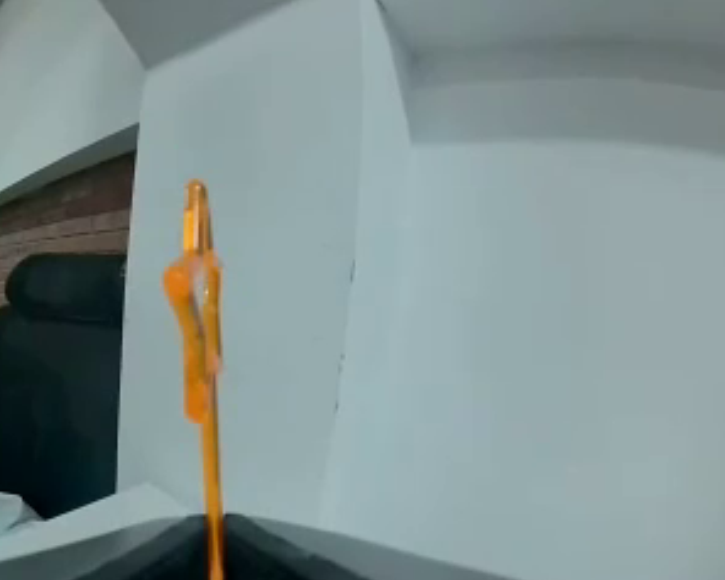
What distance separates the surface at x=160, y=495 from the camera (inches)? 17.2 inches
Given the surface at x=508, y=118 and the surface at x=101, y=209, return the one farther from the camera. The surface at x=101, y=209
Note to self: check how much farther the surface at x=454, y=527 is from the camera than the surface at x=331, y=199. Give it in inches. 3.3 inches
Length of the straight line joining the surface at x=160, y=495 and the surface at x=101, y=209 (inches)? 31.7 inches
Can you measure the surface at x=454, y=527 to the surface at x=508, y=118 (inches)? 21.8 inches
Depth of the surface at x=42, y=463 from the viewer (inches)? 20.8 inches
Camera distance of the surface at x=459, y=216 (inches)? 20.7 inches
